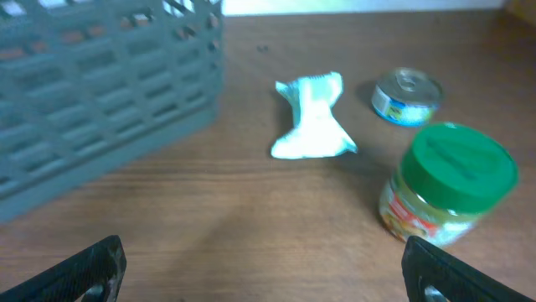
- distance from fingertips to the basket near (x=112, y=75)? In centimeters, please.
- 19.3 centimeters
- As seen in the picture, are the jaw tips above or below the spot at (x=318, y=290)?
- Above
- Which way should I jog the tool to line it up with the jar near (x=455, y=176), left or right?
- Right
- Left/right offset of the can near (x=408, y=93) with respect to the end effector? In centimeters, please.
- 16.8 centimeters to the right
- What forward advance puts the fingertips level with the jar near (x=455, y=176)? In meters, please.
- 0.081 meters
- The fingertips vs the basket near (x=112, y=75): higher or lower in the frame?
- Lower
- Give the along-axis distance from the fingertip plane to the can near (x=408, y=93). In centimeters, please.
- 25.0 centimeters
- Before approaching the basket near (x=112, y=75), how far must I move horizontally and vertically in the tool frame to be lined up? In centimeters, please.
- 12.2 centimeters to the left / 3.6 centimeters up
